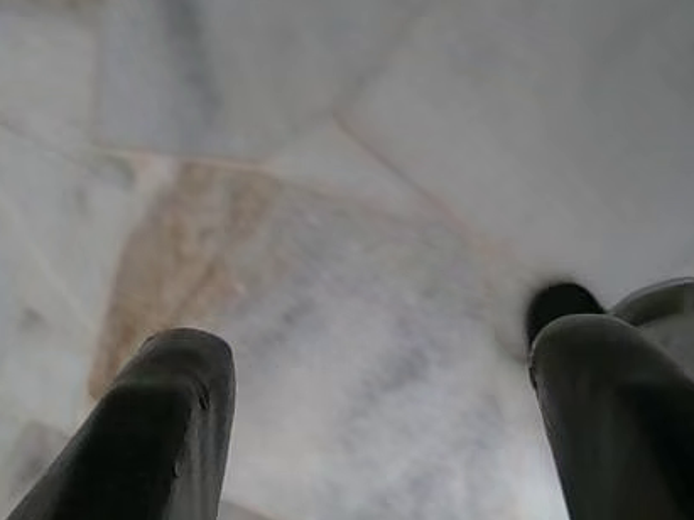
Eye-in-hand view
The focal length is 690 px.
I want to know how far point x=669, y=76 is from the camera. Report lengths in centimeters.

Approximately 58.7 cm.

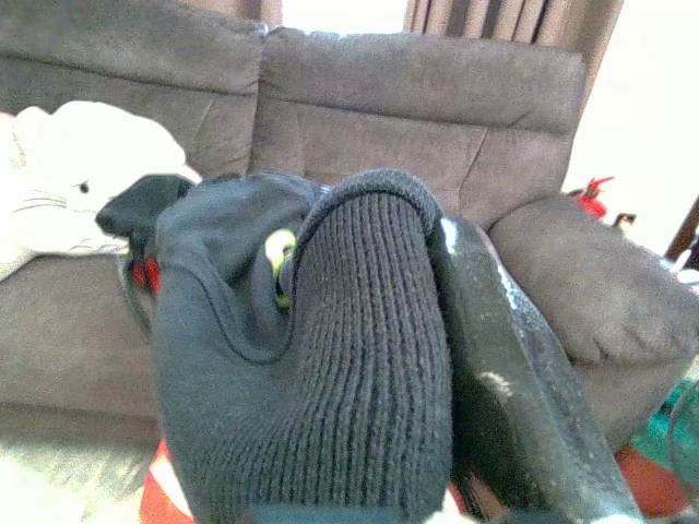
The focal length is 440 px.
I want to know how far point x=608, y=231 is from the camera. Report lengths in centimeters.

Approximately 103.1 cm.

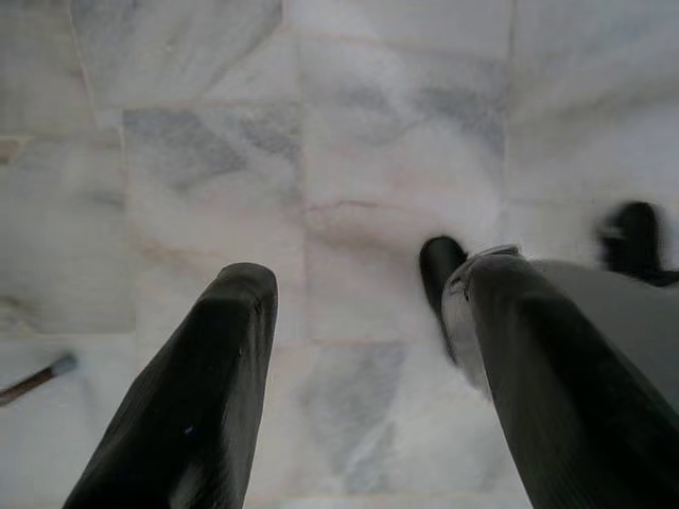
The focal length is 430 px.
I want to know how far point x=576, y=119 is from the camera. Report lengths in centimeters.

Approximately 58.3 cm.

